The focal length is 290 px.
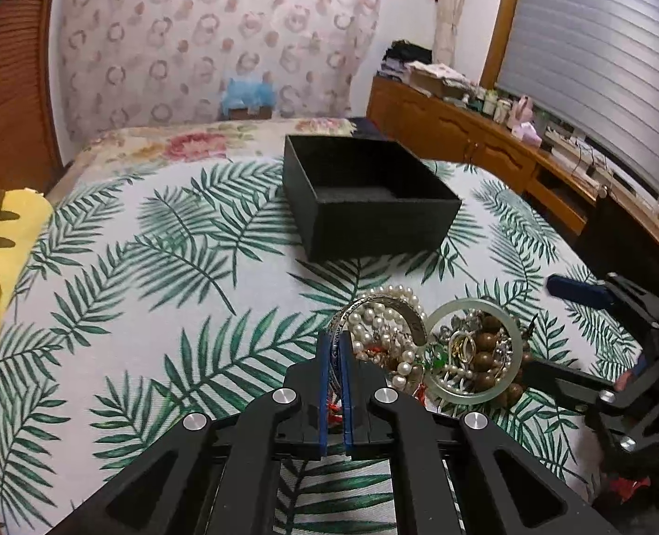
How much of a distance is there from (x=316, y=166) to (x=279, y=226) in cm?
8.5

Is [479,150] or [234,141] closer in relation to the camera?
[234,141]

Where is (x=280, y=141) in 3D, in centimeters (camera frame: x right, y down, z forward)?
(-20.5, -52.8, 111.0)

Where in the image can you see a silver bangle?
[382,307]

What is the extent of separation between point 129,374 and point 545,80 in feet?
6.915

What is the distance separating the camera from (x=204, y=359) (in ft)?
0.502

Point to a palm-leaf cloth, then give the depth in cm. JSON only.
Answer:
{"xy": [148, 277], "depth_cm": 18.6}

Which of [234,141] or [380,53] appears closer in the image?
[234,141]

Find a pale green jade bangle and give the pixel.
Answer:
(475, 354)

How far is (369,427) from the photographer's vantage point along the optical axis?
0.070 meters

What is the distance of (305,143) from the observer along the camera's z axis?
268mm

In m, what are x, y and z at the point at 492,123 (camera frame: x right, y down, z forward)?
(0.925, -0.827, 1.298)

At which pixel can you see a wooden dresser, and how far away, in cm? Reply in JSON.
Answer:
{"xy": [498, 146], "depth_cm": 117.2}

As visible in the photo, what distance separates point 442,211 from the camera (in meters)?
0.220

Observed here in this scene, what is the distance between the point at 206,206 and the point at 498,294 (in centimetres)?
28.6

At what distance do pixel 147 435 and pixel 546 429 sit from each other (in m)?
0.258

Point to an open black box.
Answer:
[368,195]

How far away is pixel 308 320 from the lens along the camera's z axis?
0.185 metres

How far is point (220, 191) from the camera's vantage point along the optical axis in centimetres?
27.6

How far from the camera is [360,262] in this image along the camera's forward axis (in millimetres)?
231

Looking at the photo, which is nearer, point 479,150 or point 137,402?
point 137,402

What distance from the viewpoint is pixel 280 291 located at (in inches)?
7.82
